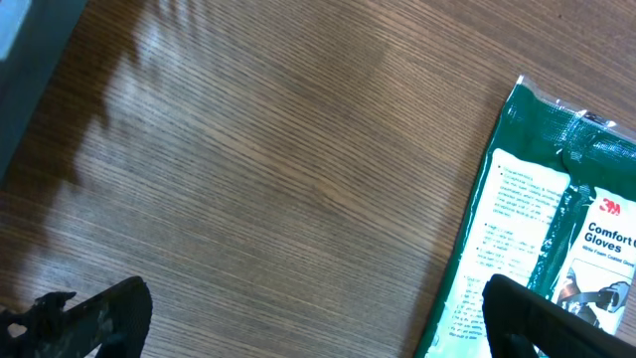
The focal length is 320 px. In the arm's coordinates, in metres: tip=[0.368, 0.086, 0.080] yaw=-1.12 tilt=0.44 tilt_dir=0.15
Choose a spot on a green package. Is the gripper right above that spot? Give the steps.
Green package: at (549, 230)
Going straight down, the gripper lands at: (294, 231)
Error right in the picture ≈ 0.160 m
Error up in the picture ≈ -0.001 m
Picture right, in the arm's axes = (cos(yaw), sin(yaw)) = (cos(-1.12), sin(-1.12)) = (0.436, -0.900)
Picture up, in the arm's axes = (-sin(yaw), cos(yaw)) = (0.900, 0.436)
Move = error right · picture right + error up · picture up = 0.160 · (0.436, -0.900) + (-0.001) · (0.900, 0.436) = (0.069, -0.144) m
Target = tip + move = (0.368, 0.086) + (0.069, -0.144) = (0.437, -0.058) m
Length of the move = √(0.069² + (-0.144)²) = 0.160 m
Lined up (within 0.02 m)? 0.160 ≥ 0.02, so no
